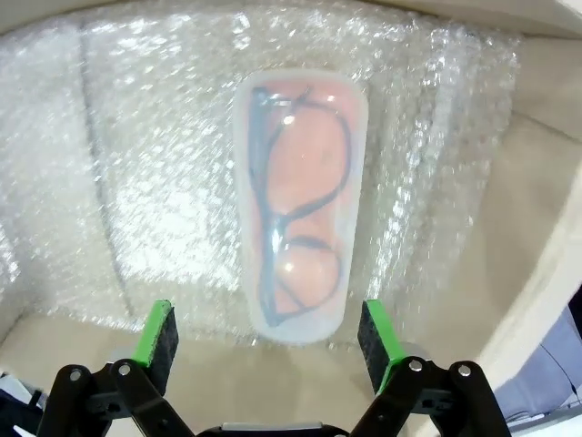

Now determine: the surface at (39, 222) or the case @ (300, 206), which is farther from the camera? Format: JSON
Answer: {"answer": "surface at (39, 222)"}
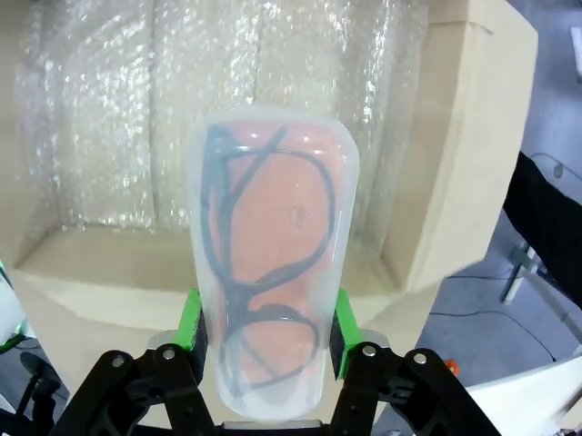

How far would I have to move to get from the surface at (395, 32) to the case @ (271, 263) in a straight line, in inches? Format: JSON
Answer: {"answer_in": 8.9}
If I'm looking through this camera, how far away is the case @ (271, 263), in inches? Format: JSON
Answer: {"answer_in": 4.7}
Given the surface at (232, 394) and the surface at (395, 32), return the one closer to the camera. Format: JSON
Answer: {"answer": "surface at (232, 394)"}
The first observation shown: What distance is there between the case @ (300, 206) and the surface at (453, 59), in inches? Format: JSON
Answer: {"answer_in": 4.2}
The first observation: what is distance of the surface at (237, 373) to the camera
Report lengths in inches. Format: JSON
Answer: {"answer_in": 9.1}
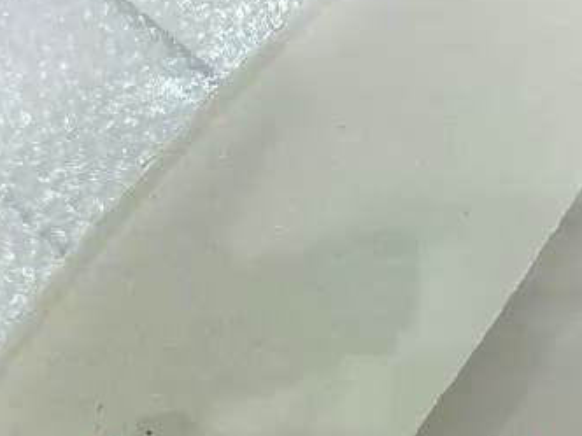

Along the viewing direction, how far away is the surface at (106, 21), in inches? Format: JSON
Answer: {"answer_in": 10.0}
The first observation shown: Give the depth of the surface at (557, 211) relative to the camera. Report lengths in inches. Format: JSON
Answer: {"answer_in": 3.7}
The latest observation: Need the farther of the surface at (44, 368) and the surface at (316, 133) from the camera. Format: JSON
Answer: {"answer": "surface at (316, 133)"}
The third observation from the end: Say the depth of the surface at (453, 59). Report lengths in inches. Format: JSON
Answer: {"answer_in": 5.2}
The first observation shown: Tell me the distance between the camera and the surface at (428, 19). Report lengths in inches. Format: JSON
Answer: {"answer_in": 5.1}
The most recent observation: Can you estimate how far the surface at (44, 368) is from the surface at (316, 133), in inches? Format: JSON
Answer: {"answer_in": 3.6}
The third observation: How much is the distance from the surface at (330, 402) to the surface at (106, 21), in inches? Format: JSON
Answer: {"answer_in": 7.0}
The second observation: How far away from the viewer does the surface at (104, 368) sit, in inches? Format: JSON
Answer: {"answer_in": 3.4}
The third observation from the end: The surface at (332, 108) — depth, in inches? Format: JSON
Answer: {"answer_in": 5.6}
